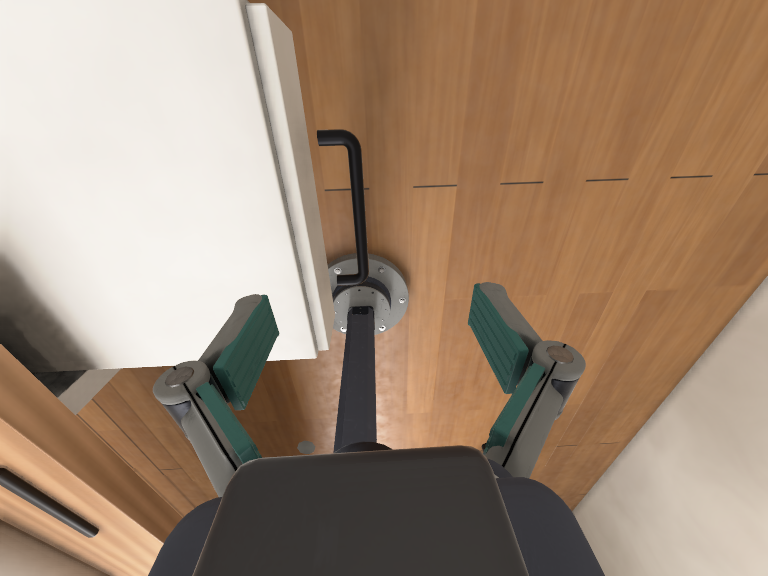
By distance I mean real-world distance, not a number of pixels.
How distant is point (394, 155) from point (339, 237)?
31.7cm

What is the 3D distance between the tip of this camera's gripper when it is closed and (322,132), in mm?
206

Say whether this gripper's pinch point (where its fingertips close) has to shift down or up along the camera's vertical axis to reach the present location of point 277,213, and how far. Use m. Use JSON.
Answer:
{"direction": "up", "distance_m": 0.079}

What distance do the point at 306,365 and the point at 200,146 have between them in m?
1.178

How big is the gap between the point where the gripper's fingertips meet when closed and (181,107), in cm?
22.2

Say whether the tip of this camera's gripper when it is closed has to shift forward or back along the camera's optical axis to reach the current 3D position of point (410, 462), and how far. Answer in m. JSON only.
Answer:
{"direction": "back", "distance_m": 0.104}

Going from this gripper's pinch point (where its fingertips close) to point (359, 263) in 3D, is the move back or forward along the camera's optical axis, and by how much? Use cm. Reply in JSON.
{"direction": "forward", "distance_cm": 19.8}

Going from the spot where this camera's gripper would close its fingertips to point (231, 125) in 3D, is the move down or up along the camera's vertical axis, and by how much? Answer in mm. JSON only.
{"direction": "up", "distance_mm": 138}

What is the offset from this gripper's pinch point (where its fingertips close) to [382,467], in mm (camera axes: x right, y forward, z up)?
(5, -104, -11)

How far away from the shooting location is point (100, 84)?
200 millimetres

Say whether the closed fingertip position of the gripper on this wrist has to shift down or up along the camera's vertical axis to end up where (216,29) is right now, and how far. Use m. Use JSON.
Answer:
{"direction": "up", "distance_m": 0.186}

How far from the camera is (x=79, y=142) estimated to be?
0.219 metres

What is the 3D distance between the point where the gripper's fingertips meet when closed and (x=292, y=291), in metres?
0.191

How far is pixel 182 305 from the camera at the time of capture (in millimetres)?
305

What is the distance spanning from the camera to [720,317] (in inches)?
48.54

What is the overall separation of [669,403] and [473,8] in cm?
208.3

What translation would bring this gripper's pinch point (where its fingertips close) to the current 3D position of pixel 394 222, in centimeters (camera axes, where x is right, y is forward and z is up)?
(4.1, 79.7, 23.2)

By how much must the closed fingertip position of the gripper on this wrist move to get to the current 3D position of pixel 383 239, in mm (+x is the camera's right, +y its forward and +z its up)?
(4, 828, 180)

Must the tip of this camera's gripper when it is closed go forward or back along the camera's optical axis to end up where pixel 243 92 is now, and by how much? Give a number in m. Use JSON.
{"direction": "forward", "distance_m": 0.071}

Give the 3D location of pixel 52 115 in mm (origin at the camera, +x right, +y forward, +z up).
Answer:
(-252, 209, 131)
